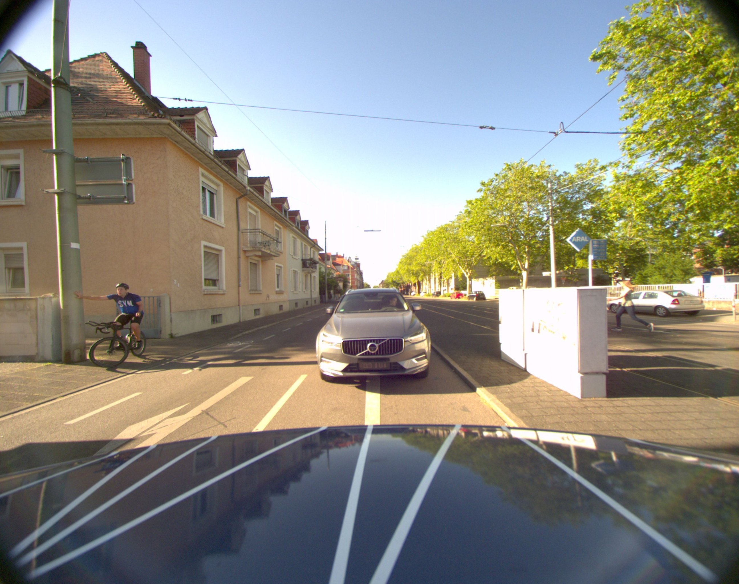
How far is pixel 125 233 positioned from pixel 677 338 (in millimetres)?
17989

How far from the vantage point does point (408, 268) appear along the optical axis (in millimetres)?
75495

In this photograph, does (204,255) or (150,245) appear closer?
(150,245)

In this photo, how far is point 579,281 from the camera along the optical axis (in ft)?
143

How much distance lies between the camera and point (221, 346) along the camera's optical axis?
8.88 meters

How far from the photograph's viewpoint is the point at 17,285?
382 inches

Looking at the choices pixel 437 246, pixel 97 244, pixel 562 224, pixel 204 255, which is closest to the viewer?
pixel 97 244

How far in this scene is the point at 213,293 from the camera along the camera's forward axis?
11658mm

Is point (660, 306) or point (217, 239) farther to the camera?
point (660, 306)

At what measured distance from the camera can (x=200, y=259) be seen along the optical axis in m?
10.9

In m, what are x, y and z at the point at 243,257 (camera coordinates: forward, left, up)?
(14.55, 7.18, 2.12)

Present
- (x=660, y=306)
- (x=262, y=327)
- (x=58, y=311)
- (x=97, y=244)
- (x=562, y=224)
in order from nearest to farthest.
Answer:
(x=58, y=311)
(x=97, y=244)
(x=262, y=327)
(x=660, y=306)
(x=562, y=224)

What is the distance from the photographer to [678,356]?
5.57m

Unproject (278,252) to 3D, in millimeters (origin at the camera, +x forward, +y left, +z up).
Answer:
(17311, 6177, 2832)

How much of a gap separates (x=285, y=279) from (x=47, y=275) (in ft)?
42.6

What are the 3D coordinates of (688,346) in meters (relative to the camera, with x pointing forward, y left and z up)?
(6.48, -7.92, -1.28)

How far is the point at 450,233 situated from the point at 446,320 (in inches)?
1477

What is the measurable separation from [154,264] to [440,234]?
41880 mm

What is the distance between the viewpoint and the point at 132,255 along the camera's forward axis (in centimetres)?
922

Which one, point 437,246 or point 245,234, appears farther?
point 437,246

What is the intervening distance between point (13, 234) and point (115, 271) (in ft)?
12.6

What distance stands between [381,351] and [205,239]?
10857 millimetres

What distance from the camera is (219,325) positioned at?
1222cm
